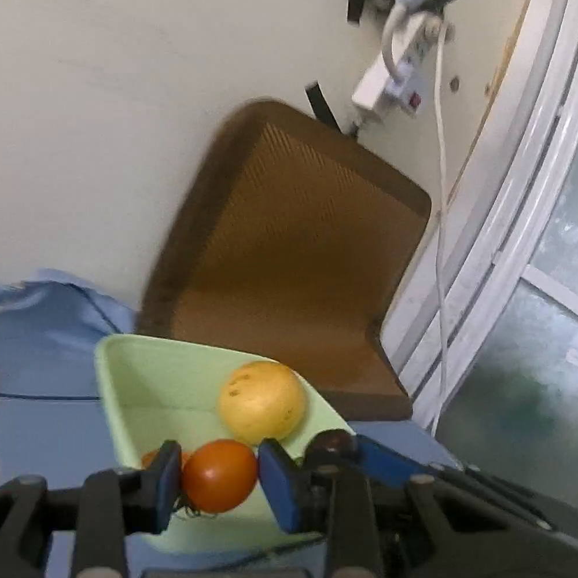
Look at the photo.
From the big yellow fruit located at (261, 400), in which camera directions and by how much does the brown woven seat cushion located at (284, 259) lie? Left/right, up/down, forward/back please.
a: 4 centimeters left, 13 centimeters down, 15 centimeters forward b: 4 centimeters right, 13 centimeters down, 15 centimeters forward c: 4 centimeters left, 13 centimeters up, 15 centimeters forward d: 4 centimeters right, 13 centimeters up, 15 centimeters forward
d
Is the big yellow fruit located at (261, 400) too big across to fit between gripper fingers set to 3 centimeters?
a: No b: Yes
b
